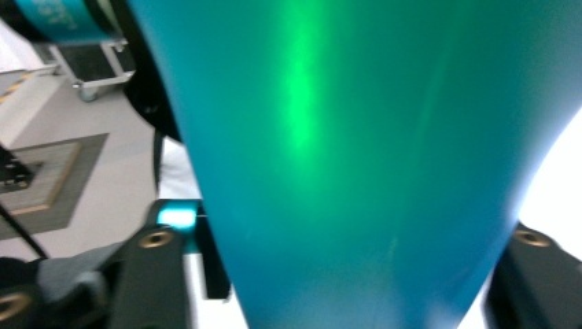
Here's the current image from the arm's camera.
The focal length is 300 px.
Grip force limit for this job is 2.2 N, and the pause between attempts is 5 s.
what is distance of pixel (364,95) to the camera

Around 3.9 centimetres

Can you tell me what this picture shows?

A smooth, shiny blue-green object fills most of the view between dark gripper parts, with a grey floor and a wheeled metal frame in the background.

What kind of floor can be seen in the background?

A plain light grey floor

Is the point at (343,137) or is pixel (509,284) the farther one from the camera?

Pixel (509,284)

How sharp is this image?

It is quite blurry, with the close-up object and the background both looking soft.

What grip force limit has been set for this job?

2.2 N

